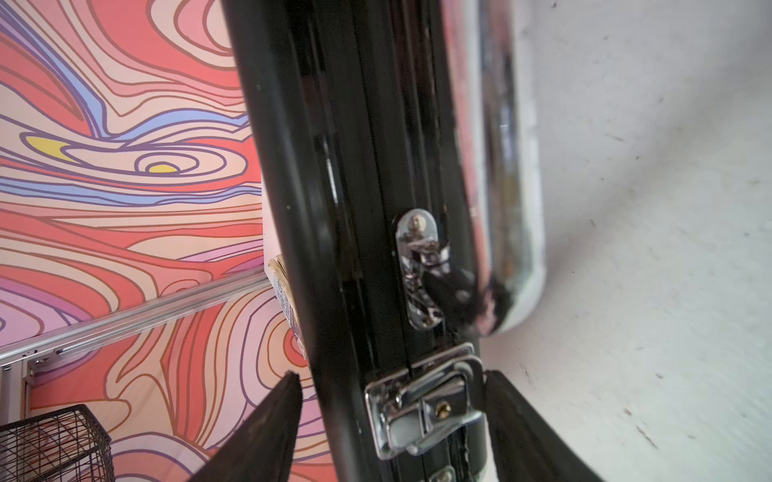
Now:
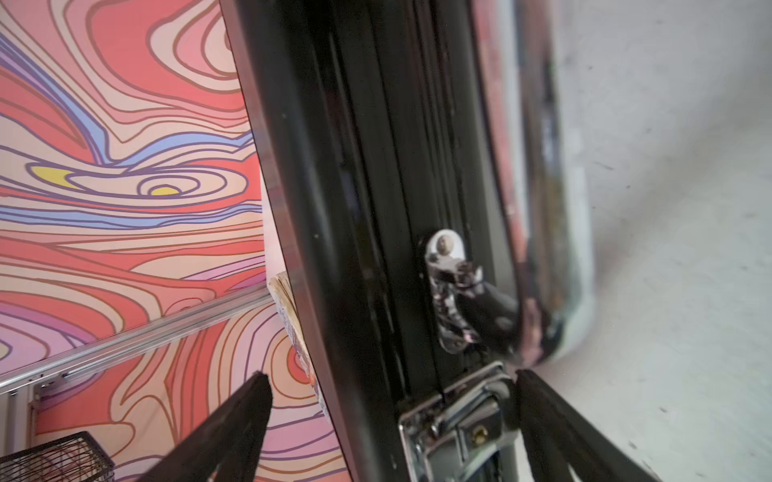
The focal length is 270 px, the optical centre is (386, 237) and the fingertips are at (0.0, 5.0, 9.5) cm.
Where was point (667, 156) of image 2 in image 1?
[678, 126]
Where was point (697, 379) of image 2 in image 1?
[694, 345]
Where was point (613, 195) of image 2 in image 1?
[622, 166]
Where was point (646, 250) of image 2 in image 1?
[652, 220]
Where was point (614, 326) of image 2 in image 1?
[616, 297]
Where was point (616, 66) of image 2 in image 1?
[632, 36]
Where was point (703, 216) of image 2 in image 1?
[708, 184]
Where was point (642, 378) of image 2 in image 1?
[640, 346]
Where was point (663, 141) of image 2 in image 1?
[674, 112]
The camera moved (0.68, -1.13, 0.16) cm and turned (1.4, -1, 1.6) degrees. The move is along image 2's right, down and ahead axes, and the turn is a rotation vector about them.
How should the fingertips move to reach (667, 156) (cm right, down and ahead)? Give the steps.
Same point in image 1: (678, 126)
Lens distortion: small, but non-square pixels can throw off triangulation
Estimated depth ≈ 9.4 cm
Right of the camera ≈ 9.7 cm
Down from the camera ≈ -2.6 cm
Offset = (right, down, depth) − fingertips = (9.7, -2.6, 9.4) − (0.0, 5.0, 9.5) = (9.7, -7.6, -0.1) cm
Would the fingertips close on that exact spot? no
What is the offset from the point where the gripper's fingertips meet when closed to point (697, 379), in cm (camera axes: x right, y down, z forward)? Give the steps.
Same point in image 1: (694, 345)
Lens distortion: small
Without the rotation = (694, 345) rotated by (-1.4, 1, -1.6) degrees = (711, 346)
Disparity in y = 346 − 379 = -33 px
Pixels from centre = 346 − 237 = 109 px
Depth = (focal length × move down − pixels from centre × move ahead) ÷ disparity = (270 × (-1.13) − 109 × 0.16) ÷ (-33) = (-305.1 − 17.44) ÷ (-33) = -322.54 ÷ (-33) = 9.8 cm
Right of the camera ≈ 11.2 cm
Down from the camera ≈ 4.8 cm
Offset = (right, down, depth) − fingertips = (11.2, 4.8, 9.8) − (0.0, 5.0, 9.5) = (11.2, -0.2, 0.3) cm
Would the fingertips close on that exact spot? no
